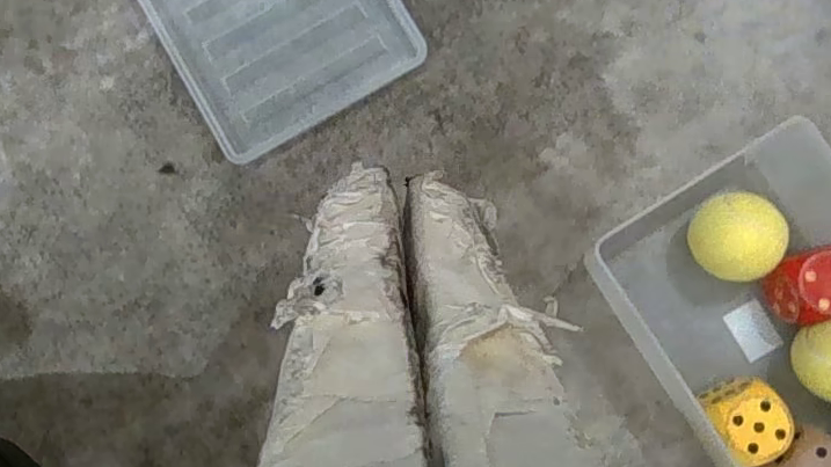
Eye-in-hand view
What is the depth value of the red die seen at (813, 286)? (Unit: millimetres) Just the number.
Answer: 513
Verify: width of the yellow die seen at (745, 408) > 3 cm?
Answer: Yes
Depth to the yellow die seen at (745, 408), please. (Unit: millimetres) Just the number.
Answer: 507
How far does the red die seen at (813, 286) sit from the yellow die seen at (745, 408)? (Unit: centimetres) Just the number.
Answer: 9.8
